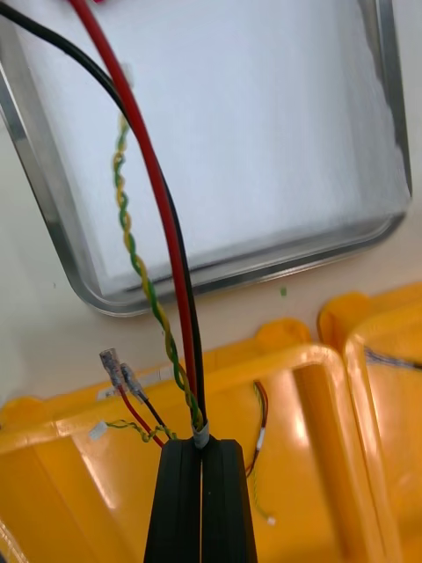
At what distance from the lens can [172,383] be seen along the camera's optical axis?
0.246 metres

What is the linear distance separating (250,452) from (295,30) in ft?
1.176

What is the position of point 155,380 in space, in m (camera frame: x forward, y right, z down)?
(0.284, -0.040, 0.081)

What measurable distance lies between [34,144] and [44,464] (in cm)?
29.2

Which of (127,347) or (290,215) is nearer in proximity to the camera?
(290,215)

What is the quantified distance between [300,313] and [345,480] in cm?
14.5

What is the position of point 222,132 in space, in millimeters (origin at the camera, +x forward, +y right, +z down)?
(255, 14, -110)

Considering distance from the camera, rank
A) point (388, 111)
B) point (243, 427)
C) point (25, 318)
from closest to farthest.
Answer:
1. point (388, 111)
2. point (25, 318)
3. point (243, 427)

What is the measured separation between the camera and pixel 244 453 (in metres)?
0.340

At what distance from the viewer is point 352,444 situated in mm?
265

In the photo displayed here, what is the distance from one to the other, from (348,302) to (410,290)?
58mm

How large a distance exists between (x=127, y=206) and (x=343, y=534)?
40.1cm

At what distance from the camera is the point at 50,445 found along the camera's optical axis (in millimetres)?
329

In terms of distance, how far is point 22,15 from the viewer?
0.749 ft

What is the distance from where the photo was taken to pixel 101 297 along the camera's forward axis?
0.862 feet

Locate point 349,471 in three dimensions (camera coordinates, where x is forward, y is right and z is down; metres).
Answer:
(0.274, 0.116, 0.152)

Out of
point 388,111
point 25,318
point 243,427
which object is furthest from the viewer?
point 243,427

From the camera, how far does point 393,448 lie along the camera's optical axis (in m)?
0.348

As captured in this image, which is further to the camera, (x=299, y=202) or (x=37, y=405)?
(x=37, y=405)

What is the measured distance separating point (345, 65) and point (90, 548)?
0.509 meters

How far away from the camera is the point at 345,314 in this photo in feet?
0.940

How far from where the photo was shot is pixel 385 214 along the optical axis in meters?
0.266

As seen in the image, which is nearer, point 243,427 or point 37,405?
point 37,405
